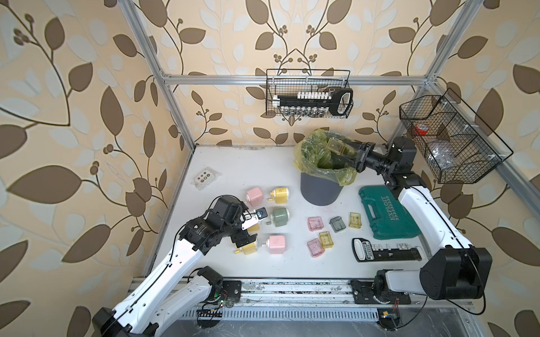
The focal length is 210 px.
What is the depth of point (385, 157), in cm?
65.9
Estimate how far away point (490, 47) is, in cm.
69.3
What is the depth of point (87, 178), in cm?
60.1
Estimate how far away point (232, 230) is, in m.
0.61
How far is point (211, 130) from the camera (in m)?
1.18
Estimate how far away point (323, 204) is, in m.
0.98
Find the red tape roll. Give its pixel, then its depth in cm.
(421, 129), 81.8 cm
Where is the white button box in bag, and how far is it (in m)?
(206, 176), 1.051 m
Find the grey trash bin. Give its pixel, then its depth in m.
(317, 191), 0.981 m
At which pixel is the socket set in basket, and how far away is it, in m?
(339, 102), 0.854 m
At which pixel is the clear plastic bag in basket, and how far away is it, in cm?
(443, 155), 70.9 cm
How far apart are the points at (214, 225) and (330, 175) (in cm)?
43.2
